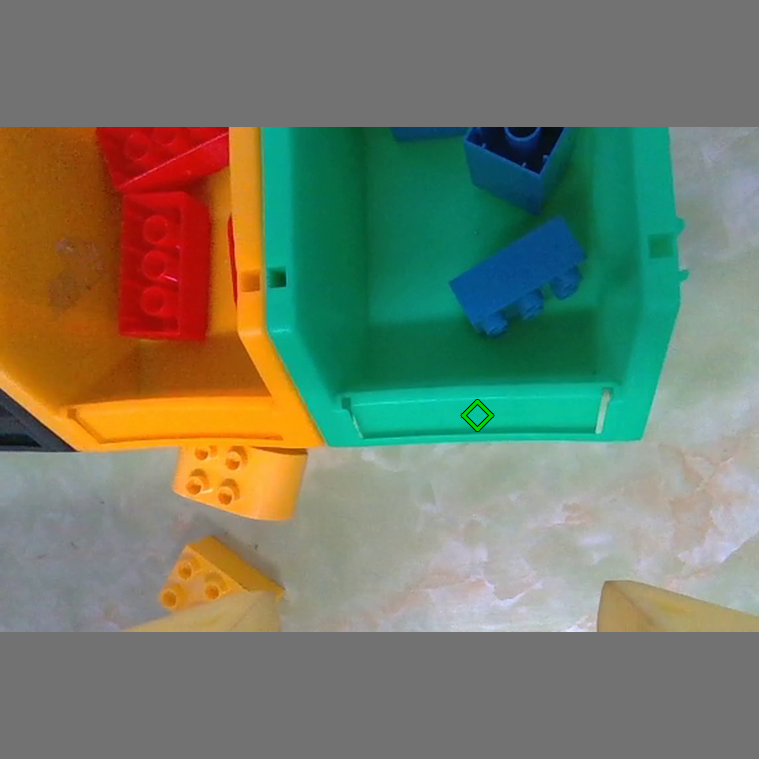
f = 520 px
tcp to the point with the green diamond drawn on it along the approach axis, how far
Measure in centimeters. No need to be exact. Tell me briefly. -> I'd say 10 cm.
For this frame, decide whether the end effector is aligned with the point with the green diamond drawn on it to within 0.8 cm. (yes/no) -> no
